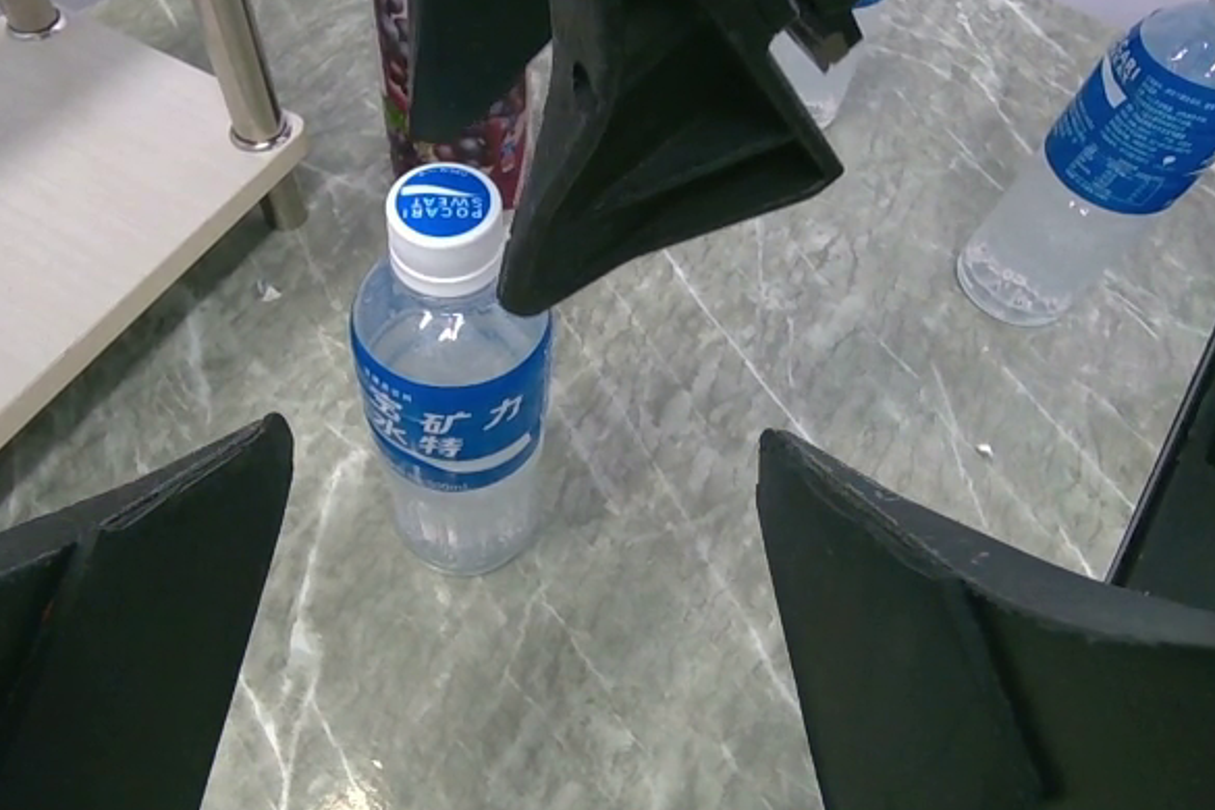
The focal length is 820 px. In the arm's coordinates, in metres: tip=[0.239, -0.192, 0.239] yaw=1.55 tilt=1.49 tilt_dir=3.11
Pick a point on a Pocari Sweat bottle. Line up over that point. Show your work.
Pocari Sweat bottle: pixel (453, 368)
Where the gripper would land: (513, 706)
Offset right in the picture ≈ -0.020 m
Offset up in the picture ≈ 0.055 m
Picture right, in the arm's axes = (cos(yaw), sin(yaw)) = (cos(1.55), sin(1.55)) = (0.021, 1.000)
Picture up, in the arm's axes = (-sin(yaw), cos(yaw)) = (-1.000, 0.021)
Move = offset right · picture right + offset up · picture up = -0.020 · (0.021, 1.000) + 0.055 · (-1.000, 0.021) = (-0.055, -0.019) m
Target = tip + move = (0.239, -0.192) + (-0.055, -0.019) = (0.184, -0.211) m
Distance to move = √((-0.055)² + (-0.019)²) = 0.058 m
Lined up before the move (within 0.02 m)? 0.058 ≥ 0.02, so no
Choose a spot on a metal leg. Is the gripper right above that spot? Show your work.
Metal leg: pixel (227, 25)
Where the gripper would land: (513, 706)
Offset right in the picture ≈ -0.136 m
Offset up in the picture ≈ 0.247 m
Picture right, in the arm's axes = (cos(yaw), sin(yaw)) = (cos(1.55), sin(1.55)) = (0.021, 1.000)
Picture up, in the arm's axes = (-sin(yaw), cos(yaw)) = (-1.000, 0.021)
Move = offset right · picture right + offset up · picture up = -0.136 · (0.021, 1.000) + 0.247 · (-1.000, 0.021) = (-0.250, -0.131) m
Target = tip + move = (0.239, -0.192) + (-0.250, -0.131) = (-0.011, -0.323) m
Distance to move = √((-0.250)² + (-0.131)²) = 0.282 m
Lined up (within 0.02 m)? 0.282 ≥ 0.02, so no
